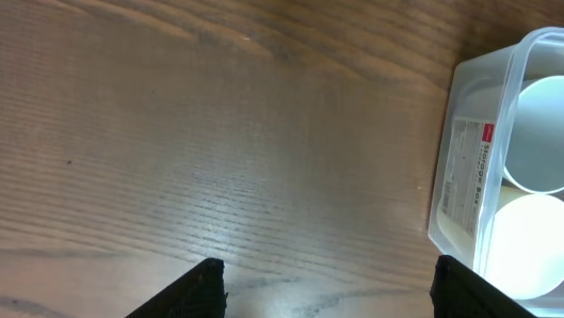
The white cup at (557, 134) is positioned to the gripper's right.
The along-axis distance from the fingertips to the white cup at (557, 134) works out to 158 mm.
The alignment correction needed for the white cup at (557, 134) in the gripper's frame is 171 mm right and 26 mm down.
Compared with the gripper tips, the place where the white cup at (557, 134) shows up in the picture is higher.
